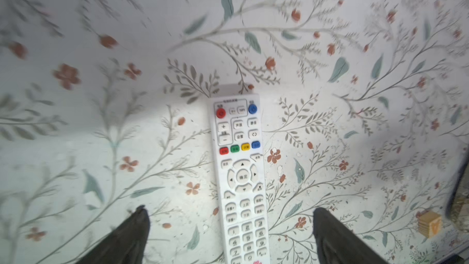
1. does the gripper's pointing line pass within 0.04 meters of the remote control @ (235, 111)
Yes.
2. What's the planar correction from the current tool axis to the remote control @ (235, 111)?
0.3 centimeters right, 2.2 centimeters up.
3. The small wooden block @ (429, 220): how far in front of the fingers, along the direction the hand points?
~11.9 centimeters.
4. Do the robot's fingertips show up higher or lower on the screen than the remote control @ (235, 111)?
Lower.
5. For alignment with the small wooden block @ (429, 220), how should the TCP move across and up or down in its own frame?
32.3 centimeters right, 17.7 centimeters down.
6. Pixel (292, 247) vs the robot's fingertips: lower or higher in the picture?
Lower.
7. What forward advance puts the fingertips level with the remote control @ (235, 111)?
~8.5 centimeters.
